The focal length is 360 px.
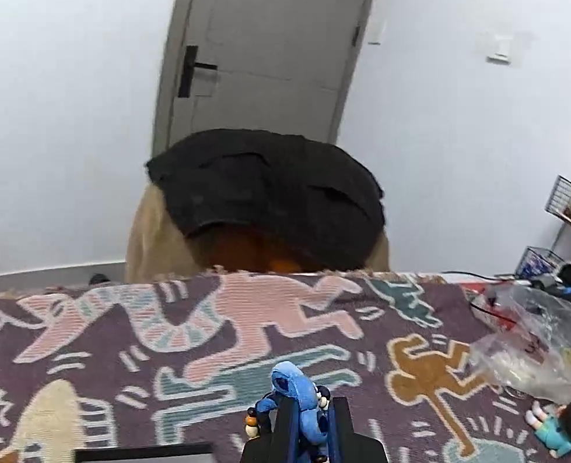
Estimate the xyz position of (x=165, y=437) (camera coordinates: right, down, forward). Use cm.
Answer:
(-10.9, 17.2, 26.2)

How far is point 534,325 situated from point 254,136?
0.61 m

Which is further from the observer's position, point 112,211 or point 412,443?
point 112,211

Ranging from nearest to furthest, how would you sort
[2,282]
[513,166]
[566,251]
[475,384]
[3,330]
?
[3,330], [475,384], [566,251], [513,166], [2,282]

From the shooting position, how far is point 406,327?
18.58 inches

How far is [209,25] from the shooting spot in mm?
1346

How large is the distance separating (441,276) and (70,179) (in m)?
1.51

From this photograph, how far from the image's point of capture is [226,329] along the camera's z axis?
0.41 metres

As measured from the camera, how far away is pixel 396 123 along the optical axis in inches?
55.05

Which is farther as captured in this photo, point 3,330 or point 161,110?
point 161,110

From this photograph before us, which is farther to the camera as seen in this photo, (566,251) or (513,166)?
(513,166)

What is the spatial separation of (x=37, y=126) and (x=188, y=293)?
136.9 centimetres

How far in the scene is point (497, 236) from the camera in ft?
3.15

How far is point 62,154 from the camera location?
4.402 ft

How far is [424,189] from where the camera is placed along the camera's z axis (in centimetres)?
125.6

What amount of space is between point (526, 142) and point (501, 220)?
0.838 feet

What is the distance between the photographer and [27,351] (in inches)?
12.22

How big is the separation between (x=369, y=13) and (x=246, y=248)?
149.6 cm

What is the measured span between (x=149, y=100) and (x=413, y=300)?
54.04 inches

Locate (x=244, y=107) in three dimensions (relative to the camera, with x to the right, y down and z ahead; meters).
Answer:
(-0.191, -0.582, 1.593)

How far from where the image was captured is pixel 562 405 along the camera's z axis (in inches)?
12.59

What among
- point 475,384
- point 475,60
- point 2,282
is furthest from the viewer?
point 2,282

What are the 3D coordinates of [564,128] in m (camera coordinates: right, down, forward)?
(0.734, -0.335, 0.737)
